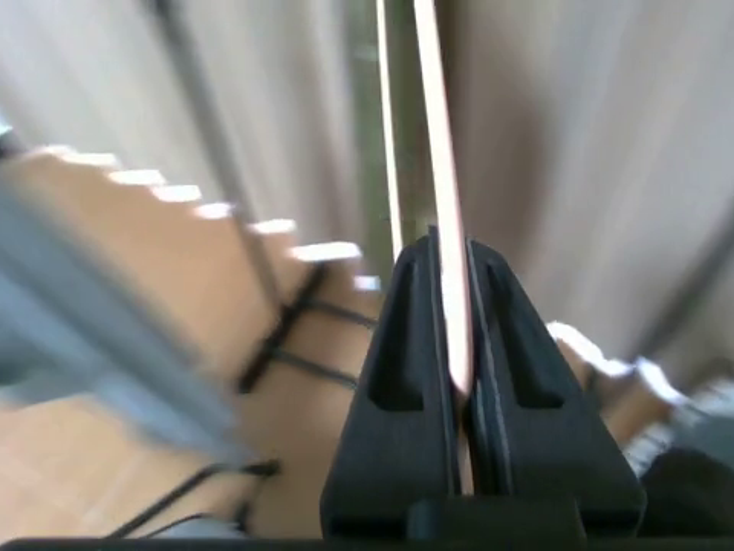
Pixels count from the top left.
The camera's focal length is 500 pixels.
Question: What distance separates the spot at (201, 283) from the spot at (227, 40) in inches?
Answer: 25.6

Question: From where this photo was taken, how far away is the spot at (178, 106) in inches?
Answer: 42.4

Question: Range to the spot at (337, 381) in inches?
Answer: 44.0

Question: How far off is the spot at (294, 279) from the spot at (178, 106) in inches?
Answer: 18.4

